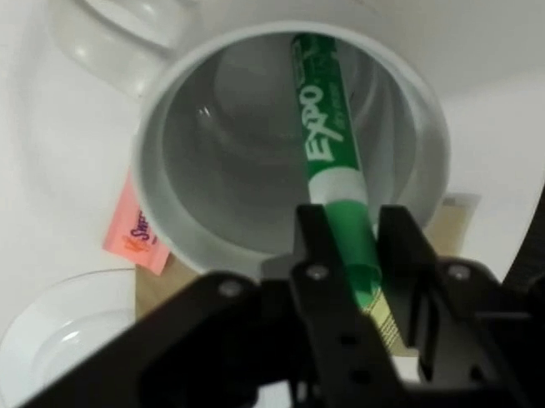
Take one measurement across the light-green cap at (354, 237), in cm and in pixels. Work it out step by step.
Actual size ≈ 2.8 cm
Edges: (343, 200), (373, 297)
Apparent size = √((373 - 343)² + (297 - 200)²) = 102 px
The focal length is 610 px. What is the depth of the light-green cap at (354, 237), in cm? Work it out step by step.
Distance from the camera = focal length · actual size / apparent size = 610 · 2.8 / 102 = 16.7 cm
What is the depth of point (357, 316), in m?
0.10
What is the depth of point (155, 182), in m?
0.18
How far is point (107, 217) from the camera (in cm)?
31.6
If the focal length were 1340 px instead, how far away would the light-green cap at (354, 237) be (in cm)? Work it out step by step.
Distance from the camera = focal length · actual size / apparent size = 1340 · 2.8 / 102 = 36.8 cm
